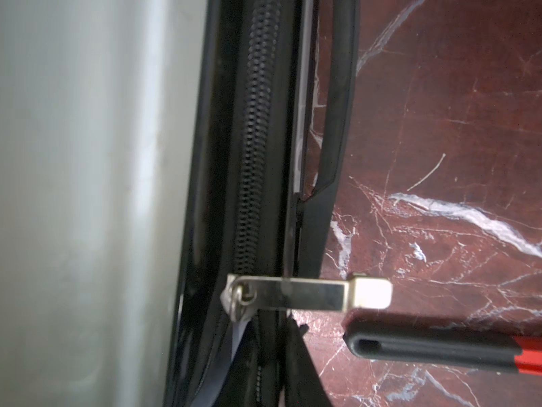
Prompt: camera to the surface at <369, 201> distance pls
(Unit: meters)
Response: ~0.179 m

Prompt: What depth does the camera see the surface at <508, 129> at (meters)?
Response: ~0.156 m

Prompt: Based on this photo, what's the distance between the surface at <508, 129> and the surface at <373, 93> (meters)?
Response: ~0.091 m

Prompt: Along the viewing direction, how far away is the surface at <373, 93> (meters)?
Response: ~0.172 m

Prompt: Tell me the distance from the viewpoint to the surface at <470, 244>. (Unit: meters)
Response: ~0.167 m

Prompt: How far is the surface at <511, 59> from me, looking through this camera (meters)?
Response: ~0.152 m

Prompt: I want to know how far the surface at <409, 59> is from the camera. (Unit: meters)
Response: ~0.164 m

